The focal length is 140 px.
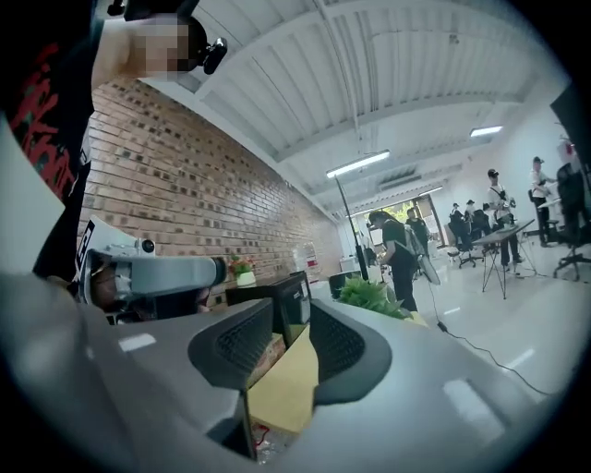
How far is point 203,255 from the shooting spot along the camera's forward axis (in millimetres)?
742

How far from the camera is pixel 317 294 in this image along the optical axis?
1.25 metres

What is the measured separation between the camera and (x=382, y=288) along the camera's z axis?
366mm

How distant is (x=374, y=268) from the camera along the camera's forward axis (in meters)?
0.87

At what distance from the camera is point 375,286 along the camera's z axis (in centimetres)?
36.0
